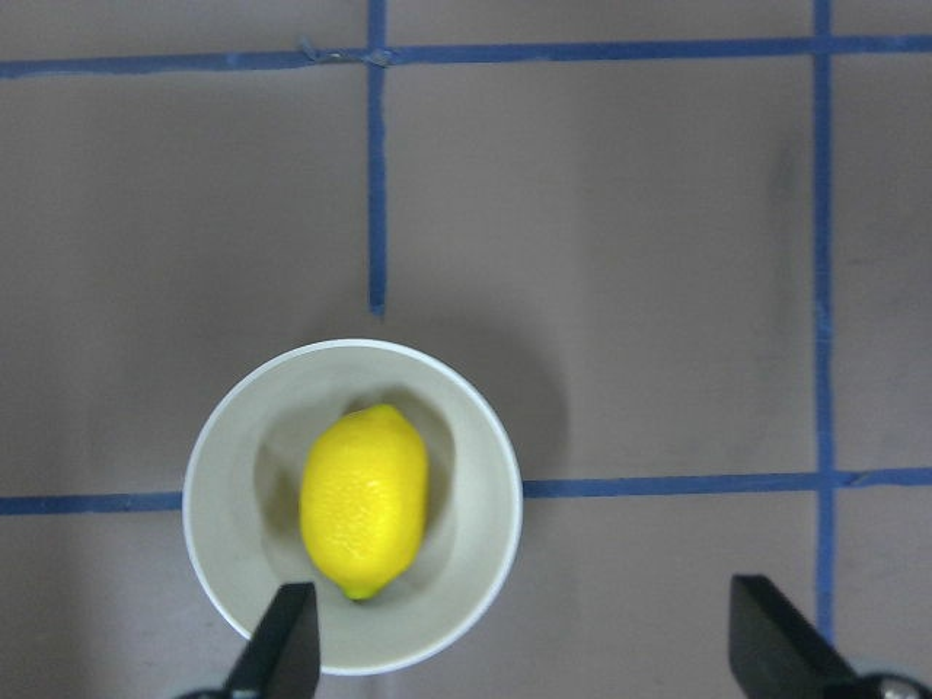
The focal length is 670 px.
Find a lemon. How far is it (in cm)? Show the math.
Pixel: (364, 487)
Edges: (364, 409), (364, 599)
Apparent span = 599 - 409 = 190 px
True span ≈ 9.3 cm
Distance from the camera = focal length * true span / apparent span = 670 * 9.3 / 190 = 32.8 cm
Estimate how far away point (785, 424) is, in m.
0.371
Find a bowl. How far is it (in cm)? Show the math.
Pixel: (243, 542)
Edges: (200, 435), (507, 572)
Apparent span = sqrt((507 - 200)^2 + (572 - 435)^2) = 336 px
True span ≈ 15.0 cm
Distance from the camera = focal length * true span / apparent span = 670 * 15.0 / 336 = 29.9 cm
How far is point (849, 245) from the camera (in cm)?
37.0
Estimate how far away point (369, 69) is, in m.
0.367
